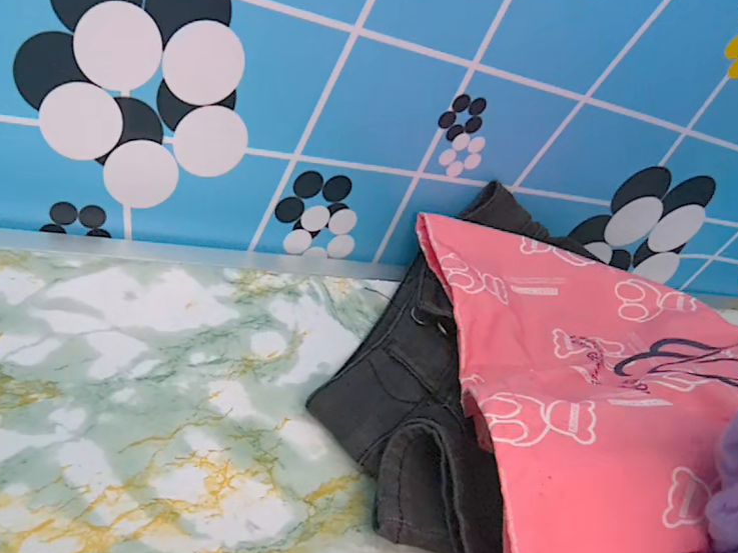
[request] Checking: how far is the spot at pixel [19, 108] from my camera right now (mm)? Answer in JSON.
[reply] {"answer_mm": 425}
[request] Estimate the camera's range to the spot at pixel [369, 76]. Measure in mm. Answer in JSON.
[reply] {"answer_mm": 507}
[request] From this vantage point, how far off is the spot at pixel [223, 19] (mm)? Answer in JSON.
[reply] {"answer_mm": 441}
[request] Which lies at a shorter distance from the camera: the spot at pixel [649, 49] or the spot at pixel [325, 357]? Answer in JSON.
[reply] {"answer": "spot at pixel [325, 357]"}
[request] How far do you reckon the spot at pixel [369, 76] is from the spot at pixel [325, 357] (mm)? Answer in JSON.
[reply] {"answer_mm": 190}
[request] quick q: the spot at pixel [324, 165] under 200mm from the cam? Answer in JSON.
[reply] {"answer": false}
